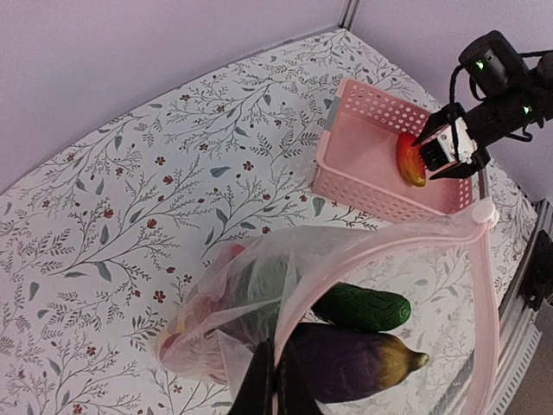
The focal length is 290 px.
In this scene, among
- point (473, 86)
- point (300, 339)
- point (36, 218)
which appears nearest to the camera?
point (300, 339)

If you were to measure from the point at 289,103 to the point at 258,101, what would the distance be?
0.059 m

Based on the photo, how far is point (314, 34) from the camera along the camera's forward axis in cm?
67.1

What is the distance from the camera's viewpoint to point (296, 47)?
622mm

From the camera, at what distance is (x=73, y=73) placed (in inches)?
13.88

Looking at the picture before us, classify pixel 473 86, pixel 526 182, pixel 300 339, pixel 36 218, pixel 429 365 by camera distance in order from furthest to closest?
1. pixel 526 182
2. pixel 36 218
3. pixel 429 365
4. pixel 473 86
5. pixel 300 339

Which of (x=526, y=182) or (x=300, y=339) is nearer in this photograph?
(x=300, y=339)

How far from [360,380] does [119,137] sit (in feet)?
1.626

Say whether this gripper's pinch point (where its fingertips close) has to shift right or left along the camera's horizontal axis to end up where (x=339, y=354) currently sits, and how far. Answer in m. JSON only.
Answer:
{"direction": "right", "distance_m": 0.045}

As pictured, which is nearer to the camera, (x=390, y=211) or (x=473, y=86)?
(x=473, y=86)

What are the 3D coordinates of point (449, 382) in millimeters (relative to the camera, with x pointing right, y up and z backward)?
(270, -274, -339)

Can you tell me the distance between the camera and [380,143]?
515mm

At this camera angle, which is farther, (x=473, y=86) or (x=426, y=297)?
(x=426, y=297)

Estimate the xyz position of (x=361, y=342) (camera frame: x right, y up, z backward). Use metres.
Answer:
(0.061, -0.096, -0.183)

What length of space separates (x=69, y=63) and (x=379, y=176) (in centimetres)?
53.6

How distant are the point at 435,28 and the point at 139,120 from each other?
2.256 ft

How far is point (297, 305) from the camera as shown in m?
0.087

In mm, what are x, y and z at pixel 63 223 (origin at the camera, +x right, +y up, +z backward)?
(-327, -31, -377)

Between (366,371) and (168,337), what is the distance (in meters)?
0.258

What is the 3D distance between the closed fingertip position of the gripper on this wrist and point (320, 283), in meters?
0.030

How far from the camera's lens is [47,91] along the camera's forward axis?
339mm

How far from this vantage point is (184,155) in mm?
456

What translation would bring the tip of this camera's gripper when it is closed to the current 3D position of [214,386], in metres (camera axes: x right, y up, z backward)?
(-0.074, -0.176, -0.222)

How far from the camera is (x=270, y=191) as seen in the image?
445 mm

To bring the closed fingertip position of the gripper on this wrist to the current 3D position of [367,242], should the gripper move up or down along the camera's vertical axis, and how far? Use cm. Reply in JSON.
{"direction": "up", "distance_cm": 3.8}

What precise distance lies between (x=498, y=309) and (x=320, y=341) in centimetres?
43.5

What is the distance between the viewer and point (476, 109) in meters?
0.322
